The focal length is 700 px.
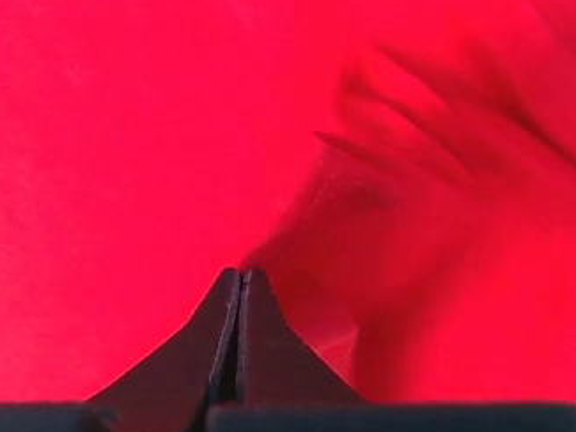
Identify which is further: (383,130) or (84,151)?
(84,151)

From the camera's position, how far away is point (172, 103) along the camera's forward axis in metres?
0.245

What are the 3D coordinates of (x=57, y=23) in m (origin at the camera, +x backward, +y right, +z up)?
(-0.251, -0.085, 0.071)

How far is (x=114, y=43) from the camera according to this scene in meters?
0.245

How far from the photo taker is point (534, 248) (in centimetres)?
21.5

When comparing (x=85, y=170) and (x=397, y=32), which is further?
(x=85, y=170)

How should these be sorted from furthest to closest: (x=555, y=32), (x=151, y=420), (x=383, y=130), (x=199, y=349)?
(x=383, y=130)
(x=555, y=32)
(x=199, y=349)
(x=151, y=420)

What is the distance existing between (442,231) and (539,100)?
50mm

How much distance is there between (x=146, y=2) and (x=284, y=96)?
5.9cm

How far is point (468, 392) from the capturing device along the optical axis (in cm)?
23.2

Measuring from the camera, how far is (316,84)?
225 millimetres

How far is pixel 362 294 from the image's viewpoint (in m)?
0.237

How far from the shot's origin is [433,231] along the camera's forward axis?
22.5cm

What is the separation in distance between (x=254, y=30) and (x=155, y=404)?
16.9 centimetres

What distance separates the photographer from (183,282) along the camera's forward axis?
10.43 inches

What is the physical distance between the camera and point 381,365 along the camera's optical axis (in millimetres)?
241

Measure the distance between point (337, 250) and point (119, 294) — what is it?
94 millimetres

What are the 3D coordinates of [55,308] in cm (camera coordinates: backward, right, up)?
(-28.8, -9.7, -3.9)

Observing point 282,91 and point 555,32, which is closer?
point 555,32

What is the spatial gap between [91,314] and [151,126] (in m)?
0.085

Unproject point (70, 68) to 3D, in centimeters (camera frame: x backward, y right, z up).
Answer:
(-25.4, -8.1, 5.5)

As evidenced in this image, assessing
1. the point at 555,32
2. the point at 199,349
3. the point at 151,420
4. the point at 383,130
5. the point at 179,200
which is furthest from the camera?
the point at 179,200
